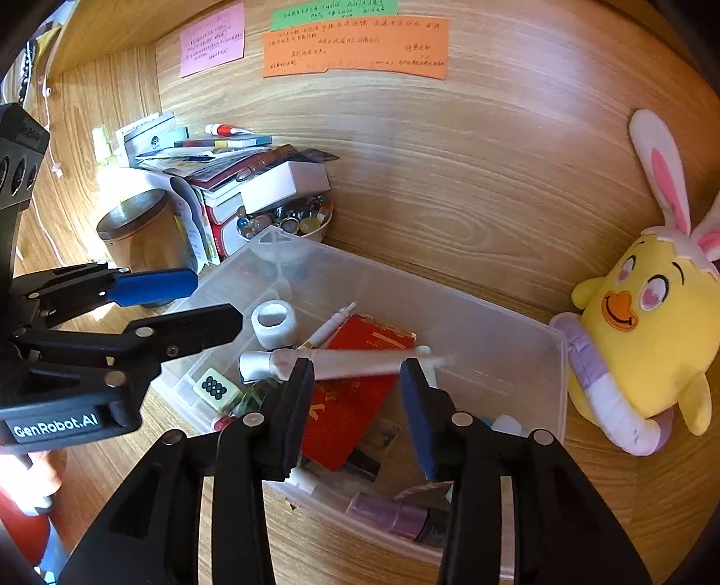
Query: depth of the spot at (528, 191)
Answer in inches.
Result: 8.3
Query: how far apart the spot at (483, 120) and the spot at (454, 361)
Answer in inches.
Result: 8.5
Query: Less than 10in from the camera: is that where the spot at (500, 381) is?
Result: Yes.
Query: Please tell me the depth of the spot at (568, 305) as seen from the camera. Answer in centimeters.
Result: 25.5
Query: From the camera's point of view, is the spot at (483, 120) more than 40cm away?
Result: No.
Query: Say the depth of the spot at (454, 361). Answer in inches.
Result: 8.8
